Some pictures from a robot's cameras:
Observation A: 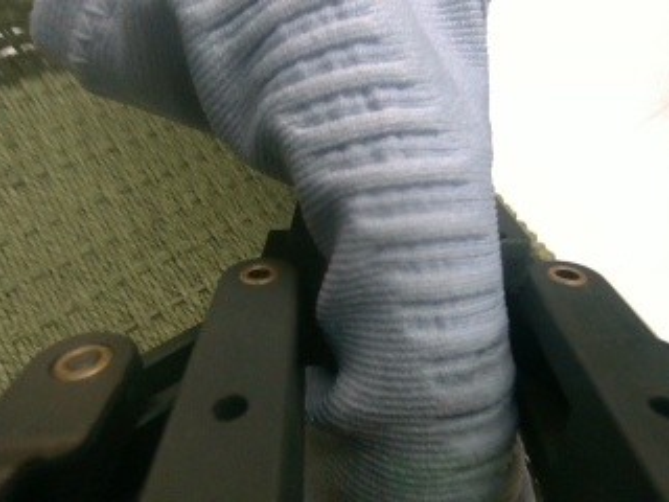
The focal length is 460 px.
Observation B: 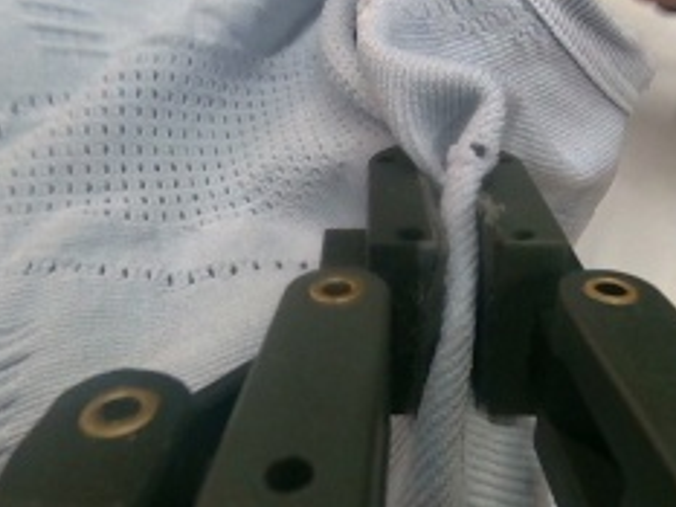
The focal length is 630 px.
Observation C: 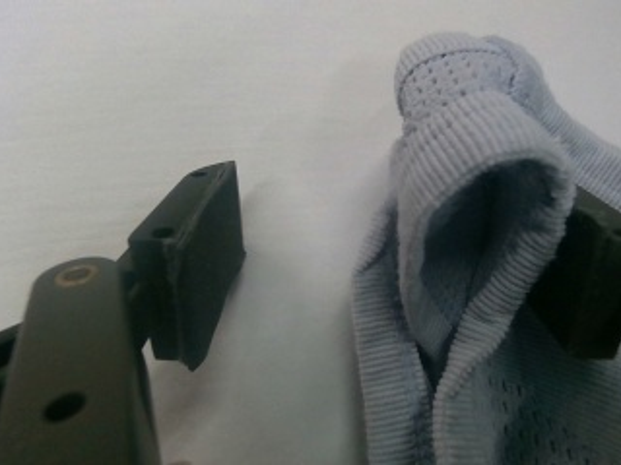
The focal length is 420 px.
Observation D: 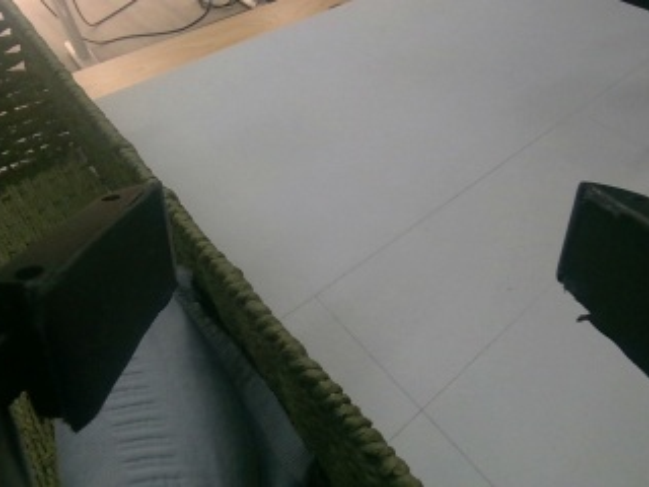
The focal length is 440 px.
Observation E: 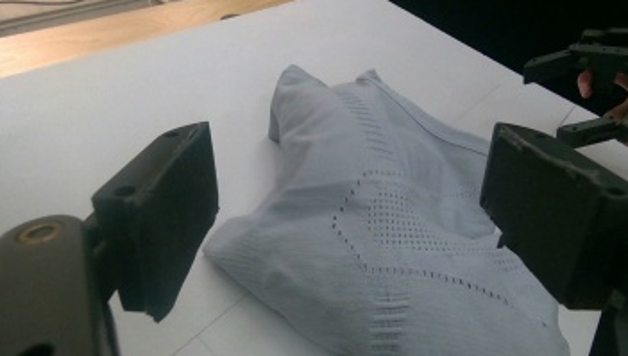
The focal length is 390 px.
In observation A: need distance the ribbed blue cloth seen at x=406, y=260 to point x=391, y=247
3 mm
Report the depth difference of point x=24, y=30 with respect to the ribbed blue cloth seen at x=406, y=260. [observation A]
206 mm
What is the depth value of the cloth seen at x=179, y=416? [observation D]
149 mm
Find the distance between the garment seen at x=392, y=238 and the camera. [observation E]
209 mm
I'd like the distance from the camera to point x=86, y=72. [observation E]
378 mm
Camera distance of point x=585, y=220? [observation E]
73 mm
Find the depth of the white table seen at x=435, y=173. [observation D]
347 mm
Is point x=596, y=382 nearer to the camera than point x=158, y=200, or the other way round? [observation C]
point x=596, y=382
